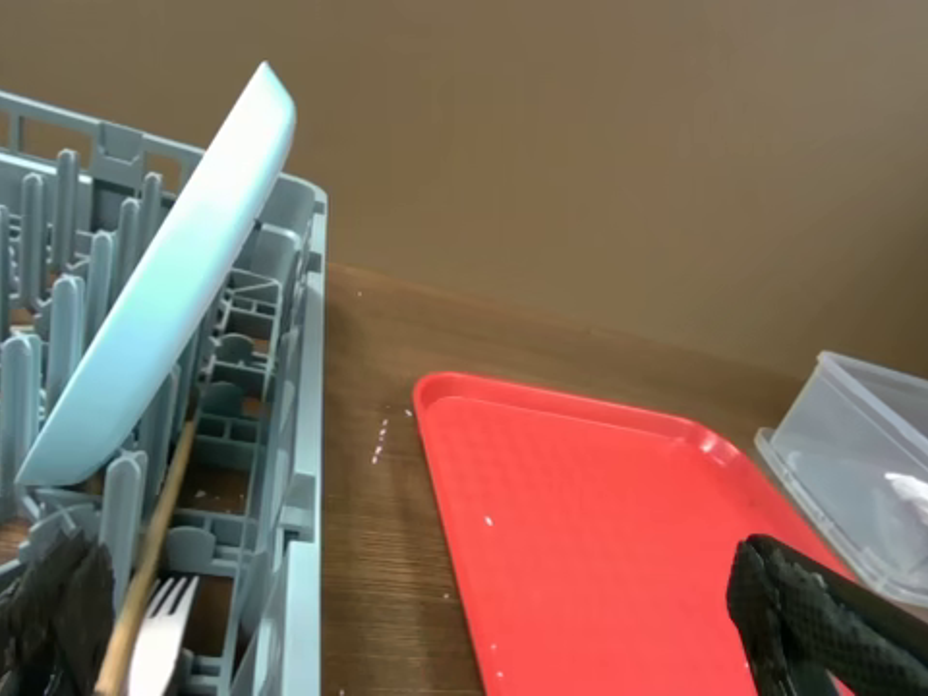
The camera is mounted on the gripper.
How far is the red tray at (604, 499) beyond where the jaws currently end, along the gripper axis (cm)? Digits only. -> 26.5
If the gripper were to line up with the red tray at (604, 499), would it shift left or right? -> right
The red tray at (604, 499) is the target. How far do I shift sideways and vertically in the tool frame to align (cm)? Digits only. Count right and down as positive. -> 12.2, 20.5
